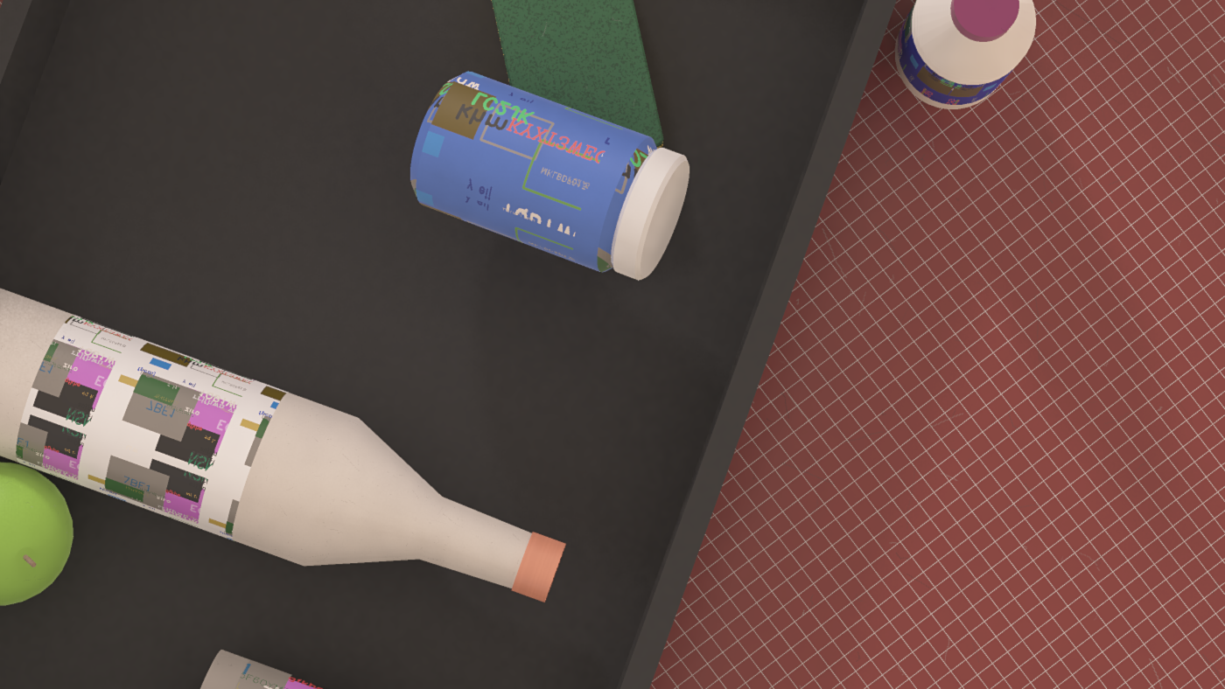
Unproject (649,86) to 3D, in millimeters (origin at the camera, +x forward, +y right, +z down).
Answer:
(1409, 18, -126)

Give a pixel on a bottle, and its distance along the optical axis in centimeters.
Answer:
(234, 455), 135.5 centimeters

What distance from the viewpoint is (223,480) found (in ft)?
4.447

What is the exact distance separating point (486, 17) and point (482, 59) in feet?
0.068

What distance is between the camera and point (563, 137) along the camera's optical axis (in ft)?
4.396

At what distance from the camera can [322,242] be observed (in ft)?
4.717

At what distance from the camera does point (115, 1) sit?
56.90 inches

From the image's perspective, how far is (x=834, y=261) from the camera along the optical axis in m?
1.441

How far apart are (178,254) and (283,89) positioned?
0.320 feet

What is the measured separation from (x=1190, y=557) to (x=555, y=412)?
324 millimetres

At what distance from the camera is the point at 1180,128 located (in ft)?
4.745

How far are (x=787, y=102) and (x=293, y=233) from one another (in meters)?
0.256

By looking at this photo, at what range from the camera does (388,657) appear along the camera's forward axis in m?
1.424

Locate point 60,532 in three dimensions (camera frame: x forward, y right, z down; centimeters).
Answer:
(138.1, -26.4, 9.0)

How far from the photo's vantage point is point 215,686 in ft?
4.487
